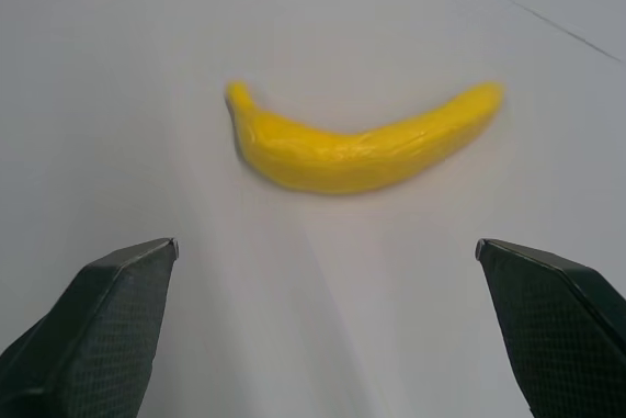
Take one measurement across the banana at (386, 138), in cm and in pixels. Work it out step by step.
Real span ~ 12.4 cm
Opposite edges: (234, 138), (473, 139)
Span in the image = sqrt((473 - 234)**2 + (139 - 138)**2) = 239 px
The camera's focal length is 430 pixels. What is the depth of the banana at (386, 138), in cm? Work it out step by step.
Distance from the camera = focal length * real span / span in the image = 430 * 12.4 / 239 = 22.3 cm
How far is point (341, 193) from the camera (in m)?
0.218
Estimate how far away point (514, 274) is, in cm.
8.5
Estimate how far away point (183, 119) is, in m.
0.240
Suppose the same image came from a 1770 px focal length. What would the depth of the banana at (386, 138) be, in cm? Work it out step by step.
Distance from the camera = focal length * real span / span in the image = 1770 * 12.4 / 239 = 91.8 cm
